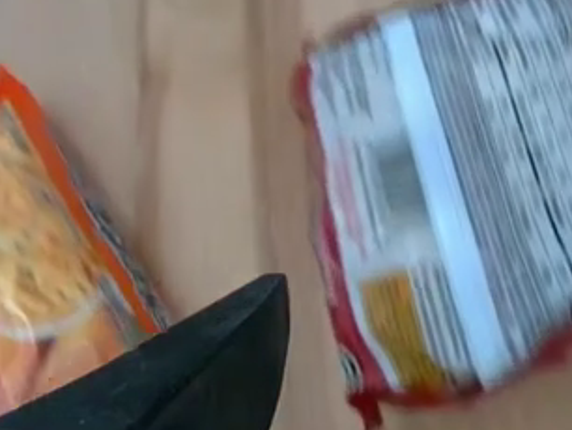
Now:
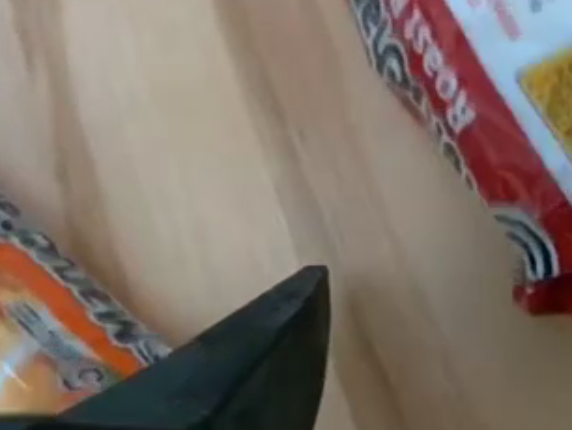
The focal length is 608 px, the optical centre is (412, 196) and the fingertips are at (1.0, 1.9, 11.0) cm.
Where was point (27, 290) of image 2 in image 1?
[106, 268]
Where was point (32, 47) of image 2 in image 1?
[143, 127]
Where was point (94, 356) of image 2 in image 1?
[132, 312]
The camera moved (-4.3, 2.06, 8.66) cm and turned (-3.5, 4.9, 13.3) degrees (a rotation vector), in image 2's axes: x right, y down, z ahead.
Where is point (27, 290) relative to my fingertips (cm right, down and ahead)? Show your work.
Same point in image 1: (106, 268)
Lens distortion: small
Without the rotation = (106, 268) rotated by (3.5, -4.9, -13.3) degrees = (63, 310)
Disparity in x = 63 - 27 = 36 px
Pixels from centre = 63 - 412 = -349 px
Depth = (focal length * move right - pixels from centre * move ahead) / disparity = (608 * (-4.3) - (-349) * 8.66) / 36 = (-2614.4 - (-3022.34)) / 36 = 407.94 / 36 = 11.3 cm
Right of the camera = (x - centre x) * depth / focal length = (27 - 412) * 11.3 / 608 = -7.2 cm
Down from the camera = (y - centre y) * depth / focal length = (290 - 196) * 11.3 / 608 = 1.7 cm
From the fingertips = (right, down, depth) - fingertips = (-7.2, 1.7, 11.3) - (1.0, 1.9, 11.0) = (-8.2, -0.2, 0.3) cm
Between the fingers? no
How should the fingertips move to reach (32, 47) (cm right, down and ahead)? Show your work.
Same point in image 1: (143, 127)
Lens distortion: small
Without the rotation = (143, 127) rotated by (3.5, -4.9, -13.3) degrees = (63, 159)
Disparity in y = 159 - 47 = 112 px
Pixels from centre = 159 - 196 = -37 px
Depth = (focal length * move down - pixels from centre * move ahead) / disparity = (608 * 2.06 - (-37) * 8.66) / 112 = (1252.48 - (-320.42)) / 112 = 1572.9 / 112 = 14.0 cm
Right of the camera: about -8.9 cm
Down from the camera: about -3.5 cm
From the fingertips = (right, down, depth) - fingertips = (-8.9, -3.5, 14.0) - (1.0, 1.9, 11.0) = (-9.9, -5.4, 3.0) cm
Between the fingers? no
